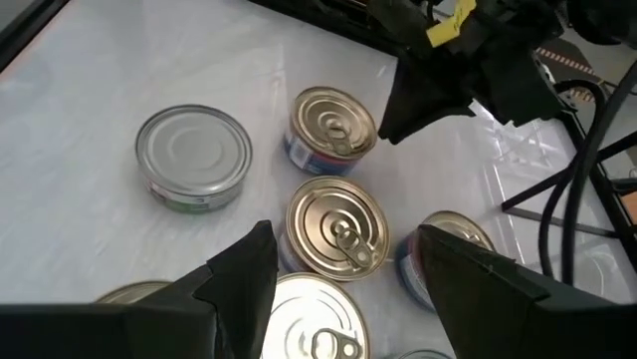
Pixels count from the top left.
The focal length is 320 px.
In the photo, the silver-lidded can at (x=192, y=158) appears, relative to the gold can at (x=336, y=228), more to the left.
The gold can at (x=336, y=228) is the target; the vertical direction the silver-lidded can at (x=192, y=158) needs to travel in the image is down.
